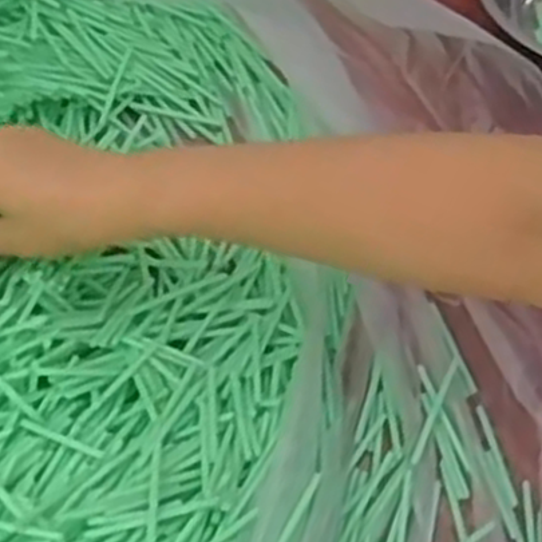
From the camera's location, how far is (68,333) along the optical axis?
0.547 metres

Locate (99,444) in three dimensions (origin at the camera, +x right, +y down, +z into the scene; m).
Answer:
(-0.081, 0.082, 0.502)

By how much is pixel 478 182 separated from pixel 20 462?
0.828ft

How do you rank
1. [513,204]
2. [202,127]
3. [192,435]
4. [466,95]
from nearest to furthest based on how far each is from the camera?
[513,204] < [192,435] < [466,95] < [202,127]

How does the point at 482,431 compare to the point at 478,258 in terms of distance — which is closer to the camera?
the point at 478,258

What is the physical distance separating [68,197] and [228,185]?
8.7 cm

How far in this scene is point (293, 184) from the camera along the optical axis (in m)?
0.476

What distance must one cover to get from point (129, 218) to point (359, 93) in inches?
7.47

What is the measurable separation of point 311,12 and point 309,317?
201mm

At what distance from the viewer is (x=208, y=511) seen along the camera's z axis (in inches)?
18.27

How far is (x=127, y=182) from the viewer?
0.516m

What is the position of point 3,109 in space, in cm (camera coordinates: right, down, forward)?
(-16.7, -10.3, 63.9)

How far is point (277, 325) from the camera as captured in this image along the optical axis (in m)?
0.558

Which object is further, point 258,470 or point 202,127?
point 202,127

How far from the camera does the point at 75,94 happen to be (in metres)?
0.661

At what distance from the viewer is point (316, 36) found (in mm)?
630

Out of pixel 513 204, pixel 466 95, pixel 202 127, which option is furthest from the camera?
pixel 202 127

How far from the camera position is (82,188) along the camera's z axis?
20.47 inches

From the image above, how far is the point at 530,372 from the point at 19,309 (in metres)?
0.271

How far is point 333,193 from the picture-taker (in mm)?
468

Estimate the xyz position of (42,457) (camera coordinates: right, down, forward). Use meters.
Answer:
(-0.107, 0.087, 0.501)

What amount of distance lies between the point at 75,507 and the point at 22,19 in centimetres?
34.4

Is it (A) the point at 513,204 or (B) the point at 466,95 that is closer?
(A) the point at 513,204
